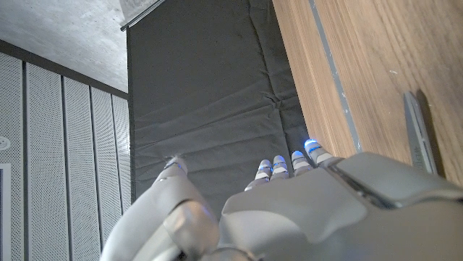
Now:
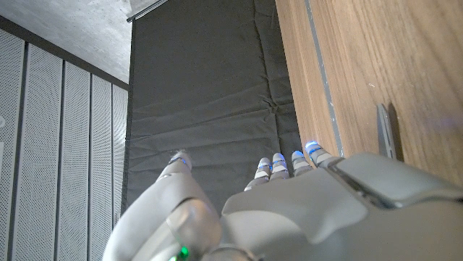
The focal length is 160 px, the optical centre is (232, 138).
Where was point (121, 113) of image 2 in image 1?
[123, 122]
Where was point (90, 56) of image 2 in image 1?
[87, 68]
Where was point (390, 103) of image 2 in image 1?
[418, 89]
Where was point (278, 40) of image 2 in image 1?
[276, 34]
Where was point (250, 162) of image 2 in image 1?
[257, 160]
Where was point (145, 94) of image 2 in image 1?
[145, 102]
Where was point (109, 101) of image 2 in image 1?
[110, 111]
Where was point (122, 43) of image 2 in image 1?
[118, 53]
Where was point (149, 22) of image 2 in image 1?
[143, 29]
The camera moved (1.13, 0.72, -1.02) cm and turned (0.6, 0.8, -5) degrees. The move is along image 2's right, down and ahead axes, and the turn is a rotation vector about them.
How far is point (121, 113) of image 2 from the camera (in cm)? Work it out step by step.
In image 1: (123, 122)
Lens distortion: small
Corrected for the turn = (123, 122) rotated by (-0.6, -0.8, 5) degrees = (122, 114)
Disparity in x = 122 - 121 = 1 px, too small to triangulate
Depth by eye: about 170.4 cm
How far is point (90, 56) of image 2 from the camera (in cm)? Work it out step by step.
In image 1: (87, 68)
Lens distortion: small, but non-square pixels can throw off triangulation
Depth by eye: about 136.5 cm
